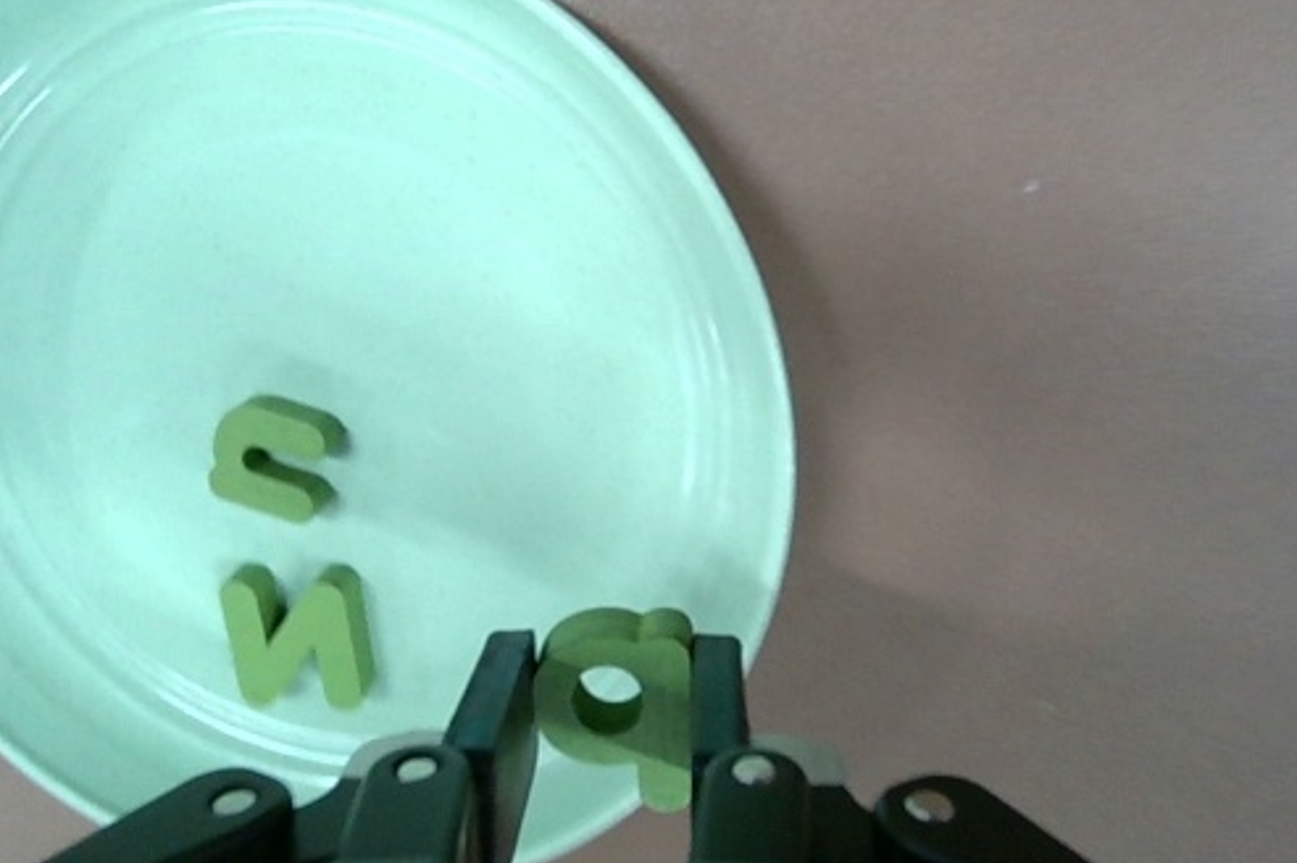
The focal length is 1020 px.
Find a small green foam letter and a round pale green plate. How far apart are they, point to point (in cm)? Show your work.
Small green foam letter: at (272, 638), depth ≈ 22.2 cm
Round pale green plate: at (211, 148), depth ≈ 20.3 cm
Offset in the image plane ≈ 10.4 cm
Depth offset = 22.2 − 20.3 = 1.9 cm
Straight-line distance = √(offset in the image plane² + depth offset²) = √(10.4² + 1.9²) = 10.6 cm
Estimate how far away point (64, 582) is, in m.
0.23
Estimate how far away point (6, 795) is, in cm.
25.7
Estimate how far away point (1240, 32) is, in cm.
17.7
